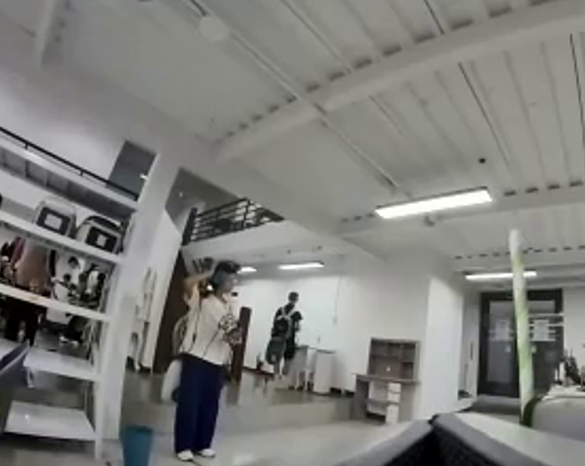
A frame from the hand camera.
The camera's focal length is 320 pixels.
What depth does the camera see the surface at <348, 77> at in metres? Somewhere near 1.97 m.
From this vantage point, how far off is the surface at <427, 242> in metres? Estimated at 4.24 m.
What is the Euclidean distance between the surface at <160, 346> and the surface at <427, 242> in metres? Around 3.77 m, point to point.
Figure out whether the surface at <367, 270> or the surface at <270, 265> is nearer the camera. The surface at <367, 270>.
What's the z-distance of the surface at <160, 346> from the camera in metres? About 3.99 m from the camera.
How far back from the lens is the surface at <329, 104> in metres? Approximately 2.11 m.
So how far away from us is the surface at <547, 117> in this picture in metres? Depth: 1.66 m.
